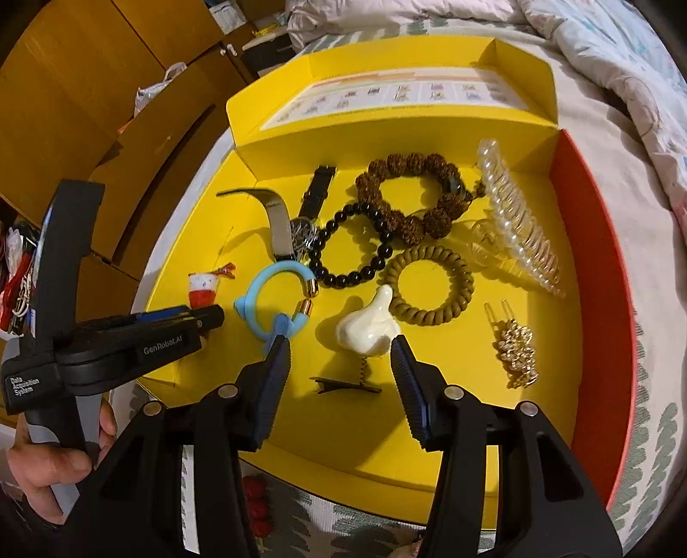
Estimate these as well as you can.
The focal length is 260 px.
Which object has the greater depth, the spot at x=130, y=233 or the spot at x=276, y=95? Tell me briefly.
Probably the spot at x=130, y=233.
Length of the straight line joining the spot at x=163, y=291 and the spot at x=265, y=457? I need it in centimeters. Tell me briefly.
Just about 16.6 centimetres.
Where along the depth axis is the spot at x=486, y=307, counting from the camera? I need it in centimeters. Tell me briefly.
14.4 centimetres.
